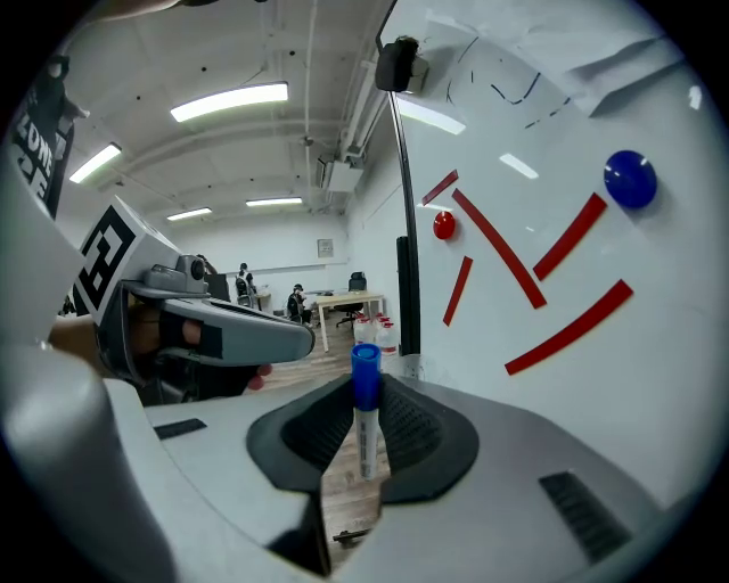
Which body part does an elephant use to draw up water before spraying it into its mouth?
An elephant uses its trunk to draw up water.

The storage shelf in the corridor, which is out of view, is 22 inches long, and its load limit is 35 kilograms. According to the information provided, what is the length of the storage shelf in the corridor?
22 inches.

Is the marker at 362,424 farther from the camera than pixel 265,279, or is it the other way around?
pixel 265,279

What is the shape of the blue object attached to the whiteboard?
The blue object on the whiteboard is round.

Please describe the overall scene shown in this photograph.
A gripper holds an upright pen-like item in front of a whiteboard bearing several red strips and round objects. Another hand-held device is visible on the left, and a white room with a table, a chair and people extends into the background.

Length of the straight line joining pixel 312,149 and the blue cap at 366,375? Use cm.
354.4 centimetres

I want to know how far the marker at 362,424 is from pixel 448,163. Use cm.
24.9 centimetres

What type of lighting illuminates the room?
Bright overhead ceiling lights.

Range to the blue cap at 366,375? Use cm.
9.7 centimetres

